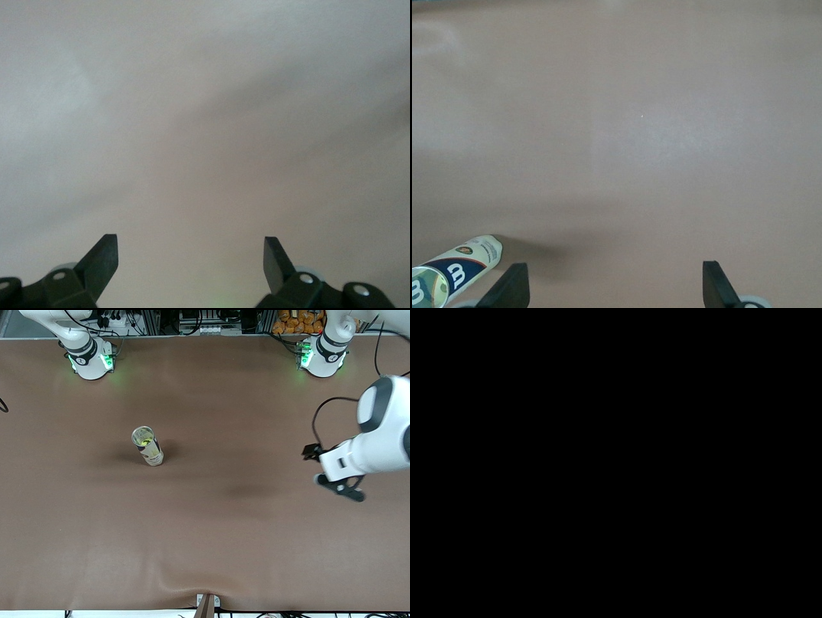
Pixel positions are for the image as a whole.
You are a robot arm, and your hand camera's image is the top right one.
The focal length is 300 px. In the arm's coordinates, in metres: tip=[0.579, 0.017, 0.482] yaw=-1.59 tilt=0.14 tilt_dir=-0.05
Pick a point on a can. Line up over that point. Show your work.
Can: pixel (446, 275)
Where the gripper would land: (627, 192)
Offset right in the image ≈ -0.272 m
Offset up in the image ≈ -0.105 m
Image right, in the arm's axes = (cos(yaw), sin(yaw)) = (cos(-1.59), sin(-1.59)) = (-0.019, -1.000)
Image up, in the arm's axes = (-sin(yaw), cos(yaw)) = (1.000, -0.019)
Move = offset right × image right + offset up × image up = -0.272 × (-0.019, -1.000) + (-0.105) × (1.000, -0.019) = (-0.100, 0.274) m
New position = tip + move = (0.579, 0.017) + (-0.100, 0.274) = (0.479, 0.291) m
Distance to move = √((-0.100)² + 0.274²) = 0.292 m
Lined up before the move (within 0.02 m)? 0.292 ≥ 0.02, so no
